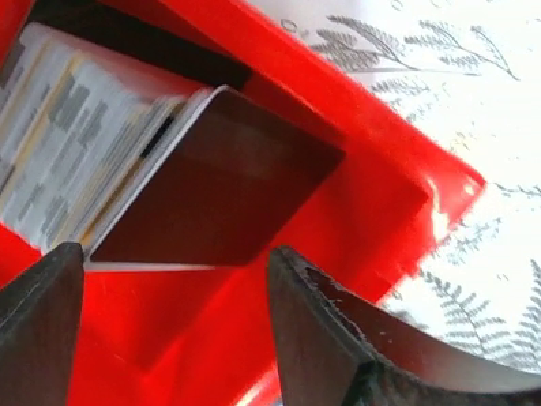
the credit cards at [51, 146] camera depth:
144 millimeters.
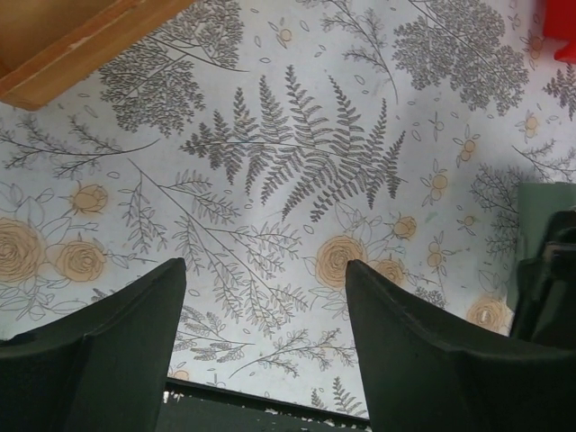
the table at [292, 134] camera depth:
261 millimeters.
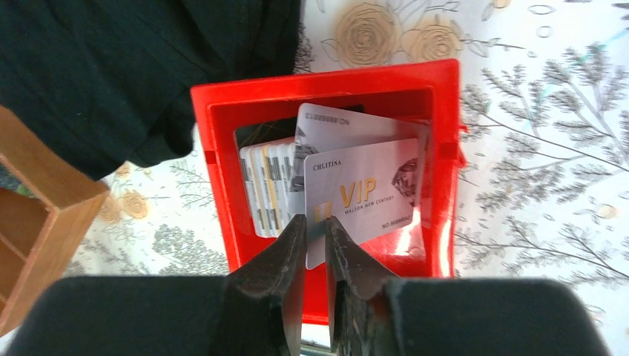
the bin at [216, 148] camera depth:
159 millimeters.
